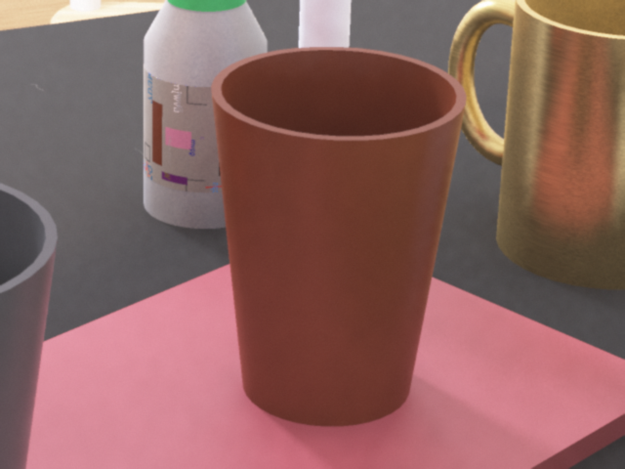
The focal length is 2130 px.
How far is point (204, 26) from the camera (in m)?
0.782
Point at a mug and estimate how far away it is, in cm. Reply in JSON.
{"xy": [556, 135], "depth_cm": 75.9}
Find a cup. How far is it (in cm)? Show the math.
Location: (333, 222)
Edges: (334, 47), (373, 420)
Span in pixels = sqrt((373 - 334)^2 + (420 - 47)^2) = 375 px
True span ≈ 11.8 cm
Depth = focal length * true span / span in pixels = 2130 * 11.8 / 375 = 67.0 cm
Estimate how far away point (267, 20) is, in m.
1.027
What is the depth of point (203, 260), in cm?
78.6
